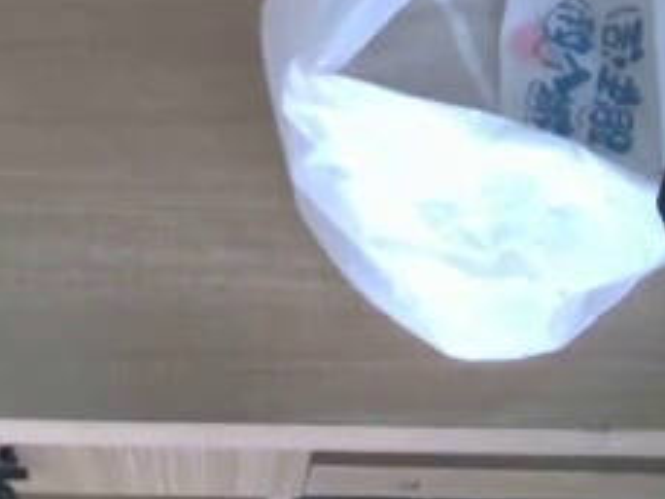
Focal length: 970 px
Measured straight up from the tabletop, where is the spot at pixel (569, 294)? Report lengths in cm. 6.4
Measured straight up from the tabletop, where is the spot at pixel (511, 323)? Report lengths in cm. 5.7
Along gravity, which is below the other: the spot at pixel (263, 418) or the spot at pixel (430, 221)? spot at pixel (263, 418)
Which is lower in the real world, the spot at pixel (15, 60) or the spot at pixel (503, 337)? spot at pixel (15, 60)
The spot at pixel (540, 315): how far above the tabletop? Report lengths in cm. 5.7
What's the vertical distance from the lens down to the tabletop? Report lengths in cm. 38.5
